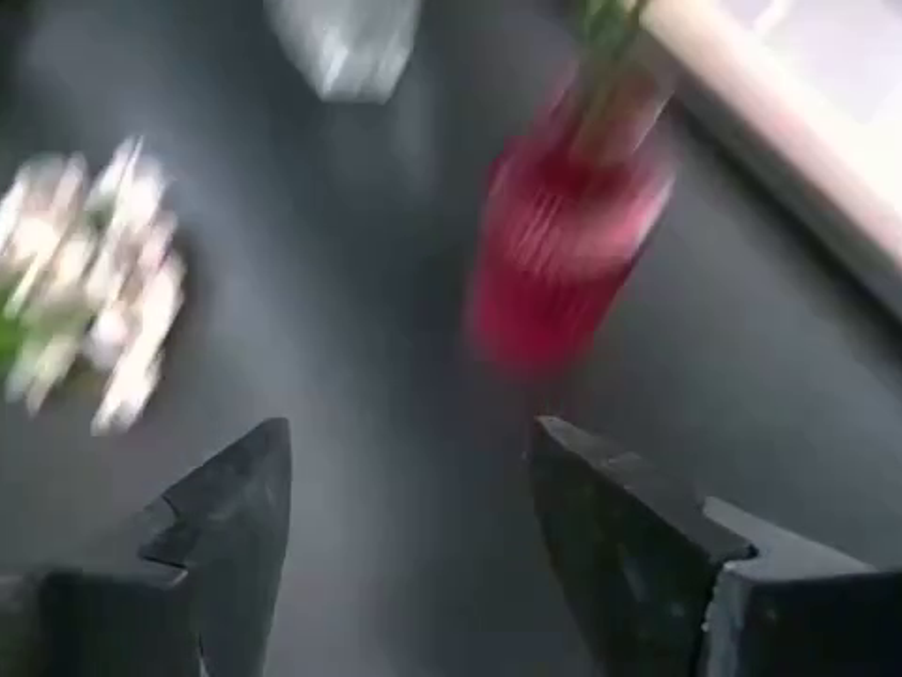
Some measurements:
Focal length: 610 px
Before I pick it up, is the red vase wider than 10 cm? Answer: No.
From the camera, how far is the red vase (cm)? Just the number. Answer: 18.7
